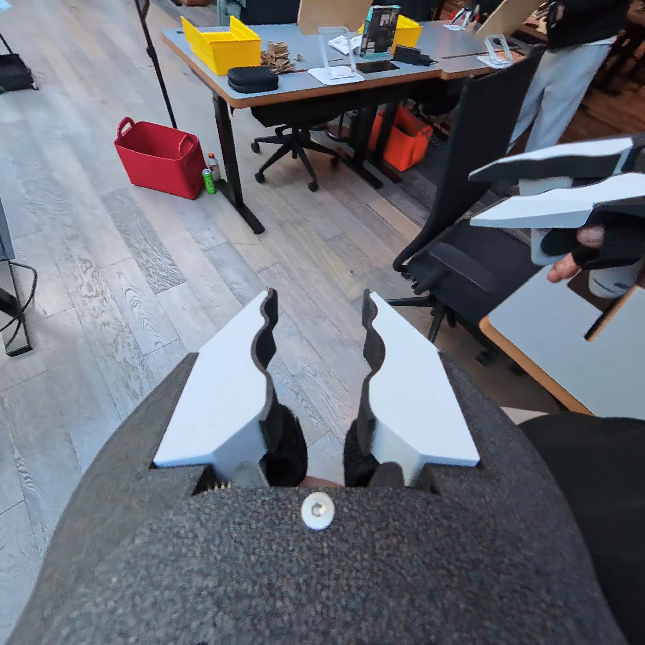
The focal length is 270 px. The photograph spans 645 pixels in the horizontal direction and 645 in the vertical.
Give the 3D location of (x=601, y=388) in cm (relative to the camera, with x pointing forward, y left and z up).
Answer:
(52.7, -54.3, -12.9)

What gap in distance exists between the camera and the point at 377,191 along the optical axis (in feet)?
6.74

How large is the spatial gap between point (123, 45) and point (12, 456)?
3.92 meters

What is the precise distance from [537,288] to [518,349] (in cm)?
20.4

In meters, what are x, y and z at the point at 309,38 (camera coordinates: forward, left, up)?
(1.433, 0.067, 1.504)

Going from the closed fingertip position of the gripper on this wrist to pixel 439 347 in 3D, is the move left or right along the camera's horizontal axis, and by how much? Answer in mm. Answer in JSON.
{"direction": "right", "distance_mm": 614}

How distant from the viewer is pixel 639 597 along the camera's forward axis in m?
0.11

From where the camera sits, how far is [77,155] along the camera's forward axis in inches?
73.24

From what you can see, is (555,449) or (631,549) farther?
(555,449)

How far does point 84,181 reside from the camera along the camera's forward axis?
1.74 m

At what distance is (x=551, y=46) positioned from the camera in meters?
1.69

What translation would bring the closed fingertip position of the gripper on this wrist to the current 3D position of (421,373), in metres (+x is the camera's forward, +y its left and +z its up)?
(-0.067, -0.031, -0.030)

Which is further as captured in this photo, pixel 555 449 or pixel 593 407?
pixel 593 407

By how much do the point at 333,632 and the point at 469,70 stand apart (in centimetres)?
227.4

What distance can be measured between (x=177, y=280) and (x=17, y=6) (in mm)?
4418

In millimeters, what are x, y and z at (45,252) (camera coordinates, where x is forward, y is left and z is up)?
(1438, 1470, 372)

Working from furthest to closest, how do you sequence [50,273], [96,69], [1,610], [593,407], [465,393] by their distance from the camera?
[96,69]
[50,273]
[1,610]
[593,407]
[465,393]

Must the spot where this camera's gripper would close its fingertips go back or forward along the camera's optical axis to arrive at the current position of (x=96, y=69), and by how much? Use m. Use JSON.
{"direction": "forward", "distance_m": 2.338}

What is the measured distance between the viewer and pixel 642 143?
0.617 ft

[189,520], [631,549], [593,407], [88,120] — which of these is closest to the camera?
[189,520]

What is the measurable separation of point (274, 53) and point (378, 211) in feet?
3.50

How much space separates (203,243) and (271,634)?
1783 mm

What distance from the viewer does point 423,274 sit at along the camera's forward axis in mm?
1060

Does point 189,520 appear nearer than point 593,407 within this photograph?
Yes

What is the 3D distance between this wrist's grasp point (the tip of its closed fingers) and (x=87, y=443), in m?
1.34

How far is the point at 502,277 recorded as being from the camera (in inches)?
41.61

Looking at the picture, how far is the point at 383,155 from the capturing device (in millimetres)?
2155
